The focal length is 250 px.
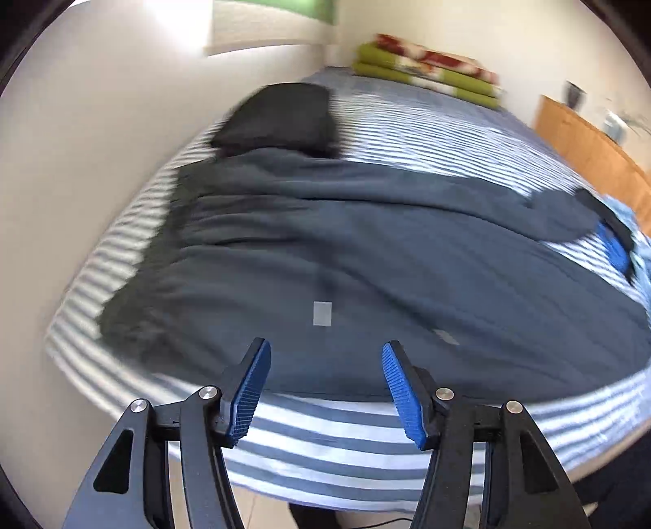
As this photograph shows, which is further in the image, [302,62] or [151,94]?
[302,62]

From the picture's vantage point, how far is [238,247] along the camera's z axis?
258mm

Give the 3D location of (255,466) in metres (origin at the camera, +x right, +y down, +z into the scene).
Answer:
(-0.050, 0.137, 0.139)

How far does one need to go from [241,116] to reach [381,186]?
0.928ft

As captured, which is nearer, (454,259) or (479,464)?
(479,464)

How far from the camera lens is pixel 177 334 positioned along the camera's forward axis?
198 mm

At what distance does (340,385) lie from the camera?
17.4 centimetres

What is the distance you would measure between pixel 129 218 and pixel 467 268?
1.631 ft

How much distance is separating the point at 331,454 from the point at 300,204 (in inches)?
10.33

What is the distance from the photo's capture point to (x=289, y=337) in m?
0.196

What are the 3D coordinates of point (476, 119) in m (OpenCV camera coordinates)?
(0.518, -0.534, 0.620)

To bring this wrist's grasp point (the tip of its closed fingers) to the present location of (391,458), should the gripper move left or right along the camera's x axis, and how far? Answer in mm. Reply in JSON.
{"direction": "right", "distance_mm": 48}

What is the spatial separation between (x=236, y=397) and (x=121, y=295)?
10.78 inches

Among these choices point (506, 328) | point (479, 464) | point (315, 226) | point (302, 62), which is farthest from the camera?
point (302, 62)

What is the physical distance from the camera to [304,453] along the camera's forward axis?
0.479 feet

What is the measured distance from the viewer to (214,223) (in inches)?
11.04

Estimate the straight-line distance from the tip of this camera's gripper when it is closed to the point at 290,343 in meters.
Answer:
0.071

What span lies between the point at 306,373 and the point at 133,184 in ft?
1.645

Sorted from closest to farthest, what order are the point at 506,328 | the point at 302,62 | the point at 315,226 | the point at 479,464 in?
the point at 479,464 → the point at 506,328 → the point at 315,226 → the point at 302,62

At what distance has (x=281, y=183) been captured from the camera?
322 mm

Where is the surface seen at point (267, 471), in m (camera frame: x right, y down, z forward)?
(-0.041, 0.140, 0.137)

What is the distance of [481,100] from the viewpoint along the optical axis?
3.003ft

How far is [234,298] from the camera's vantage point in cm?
21.5

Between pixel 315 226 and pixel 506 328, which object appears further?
pixel 315 226

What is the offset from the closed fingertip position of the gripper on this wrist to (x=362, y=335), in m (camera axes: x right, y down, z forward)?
(0.030, 0.011, 0.061)

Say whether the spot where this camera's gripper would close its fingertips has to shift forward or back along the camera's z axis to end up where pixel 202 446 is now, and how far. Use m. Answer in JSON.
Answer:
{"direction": "back", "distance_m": 0.082}

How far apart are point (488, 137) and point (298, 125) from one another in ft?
1.754
